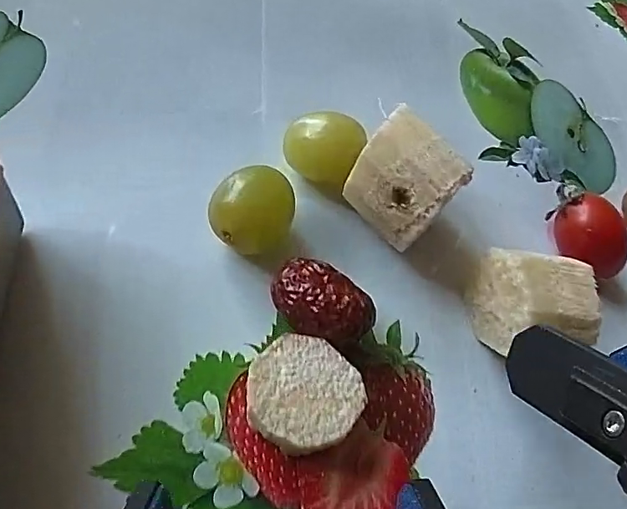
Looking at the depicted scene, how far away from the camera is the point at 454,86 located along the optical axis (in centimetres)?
20.4

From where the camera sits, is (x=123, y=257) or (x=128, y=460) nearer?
(x=128, y=460)

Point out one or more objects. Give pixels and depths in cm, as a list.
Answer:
- round cane slice [305, 406]: 12.0 cm

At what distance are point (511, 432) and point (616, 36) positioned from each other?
0.280 m

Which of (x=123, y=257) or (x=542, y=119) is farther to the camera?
(x=542, y=119)

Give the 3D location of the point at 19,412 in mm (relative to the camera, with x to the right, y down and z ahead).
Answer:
(-78, 39, 115)

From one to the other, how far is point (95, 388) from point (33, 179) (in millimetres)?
72

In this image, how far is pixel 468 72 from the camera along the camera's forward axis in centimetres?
20.9

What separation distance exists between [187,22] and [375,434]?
0.527 ft

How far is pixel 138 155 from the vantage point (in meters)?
0.158

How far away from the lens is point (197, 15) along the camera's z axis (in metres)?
0.182

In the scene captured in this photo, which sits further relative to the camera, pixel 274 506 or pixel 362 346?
pixel 362 346

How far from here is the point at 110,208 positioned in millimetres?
149

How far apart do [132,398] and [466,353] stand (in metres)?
0.101

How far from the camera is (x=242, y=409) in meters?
0.131

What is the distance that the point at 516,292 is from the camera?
14.1cm

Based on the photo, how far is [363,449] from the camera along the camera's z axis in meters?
0.133

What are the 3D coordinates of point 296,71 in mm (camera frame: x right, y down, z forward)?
(-6, -69, 185)
